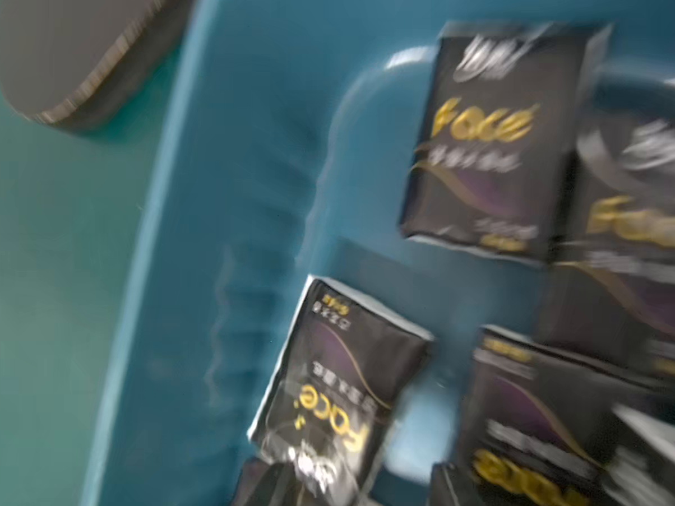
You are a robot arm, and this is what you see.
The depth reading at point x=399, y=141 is 0.15 metres.
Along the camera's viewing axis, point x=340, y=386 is 0.12 metres out.
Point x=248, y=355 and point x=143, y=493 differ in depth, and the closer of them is point x=143, y=493.
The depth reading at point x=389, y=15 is 0.14 metres.
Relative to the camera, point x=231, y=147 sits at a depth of 0.12 metres.
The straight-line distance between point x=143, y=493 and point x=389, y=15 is 0.17 metres.
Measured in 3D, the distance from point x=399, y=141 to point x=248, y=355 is 0.10 metres.
